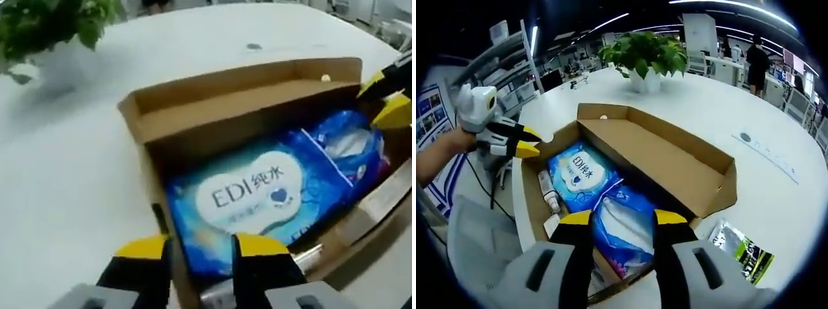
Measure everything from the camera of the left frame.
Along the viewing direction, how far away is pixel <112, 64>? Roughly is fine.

Looks like 50 cm.

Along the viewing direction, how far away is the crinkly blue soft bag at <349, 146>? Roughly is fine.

Looks like 23 cm.

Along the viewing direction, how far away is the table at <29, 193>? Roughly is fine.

Looks like 25 cm.

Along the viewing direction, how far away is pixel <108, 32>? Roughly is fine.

Looks like 74 cm.

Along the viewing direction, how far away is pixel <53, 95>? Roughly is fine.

Looks like 44 cm.

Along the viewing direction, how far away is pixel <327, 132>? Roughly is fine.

Looks like 23 cm.

